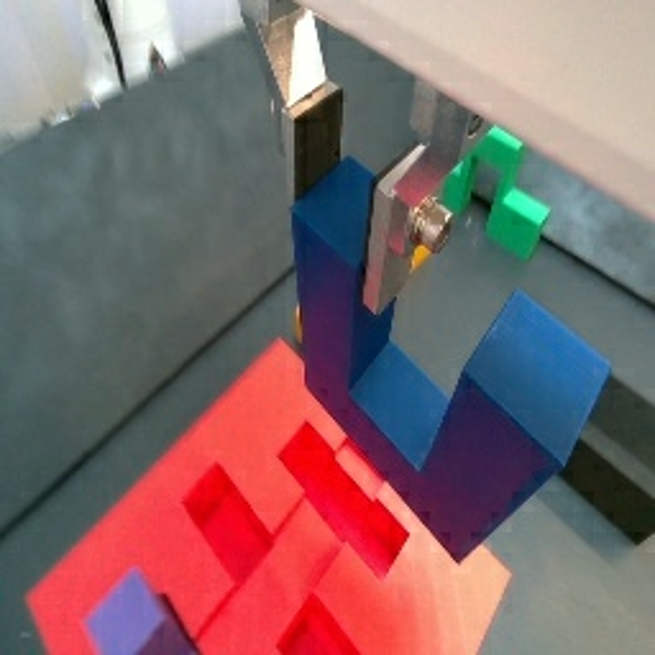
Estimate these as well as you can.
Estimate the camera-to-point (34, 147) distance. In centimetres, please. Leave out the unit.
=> 34.8
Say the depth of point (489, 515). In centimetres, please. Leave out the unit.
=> 14.2
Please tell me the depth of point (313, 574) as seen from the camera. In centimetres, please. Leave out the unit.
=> 27.9
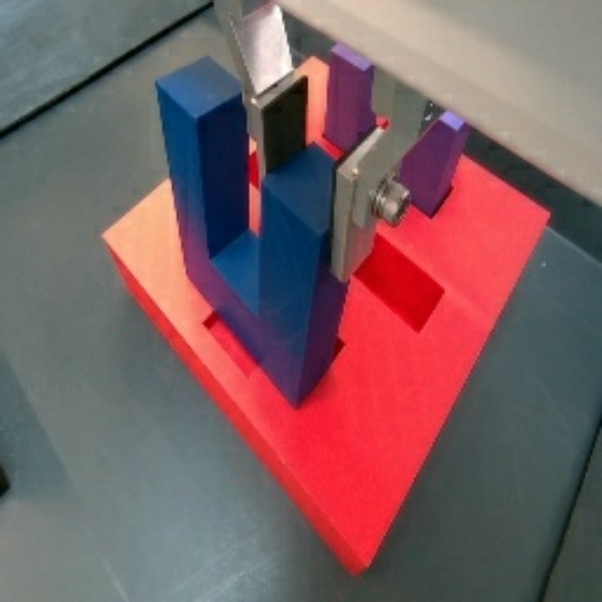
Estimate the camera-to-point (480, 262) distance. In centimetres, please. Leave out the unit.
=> 24.7
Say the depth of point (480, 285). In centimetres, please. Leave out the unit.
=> 23.9
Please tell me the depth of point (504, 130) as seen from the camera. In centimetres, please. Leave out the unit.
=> 6.6
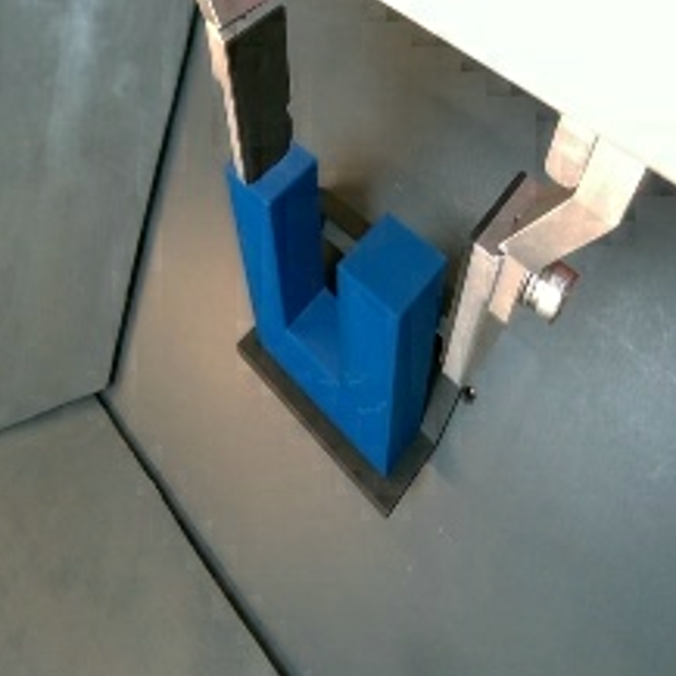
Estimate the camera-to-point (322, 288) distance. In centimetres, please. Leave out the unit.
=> 26.4
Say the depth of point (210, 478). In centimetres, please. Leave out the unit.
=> 37.1
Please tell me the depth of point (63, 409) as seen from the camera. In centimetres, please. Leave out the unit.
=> 43.8
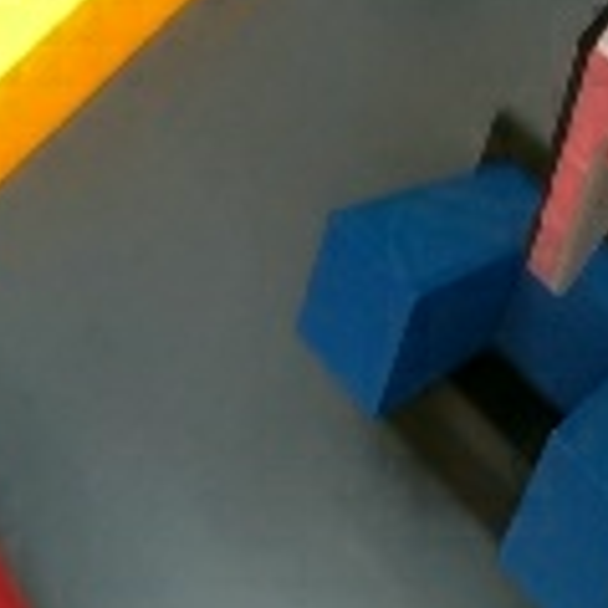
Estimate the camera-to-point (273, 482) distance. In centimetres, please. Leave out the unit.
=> 28.4
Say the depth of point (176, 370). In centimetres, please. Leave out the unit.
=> 30.8
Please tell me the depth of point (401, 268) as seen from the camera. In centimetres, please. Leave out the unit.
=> 20.0
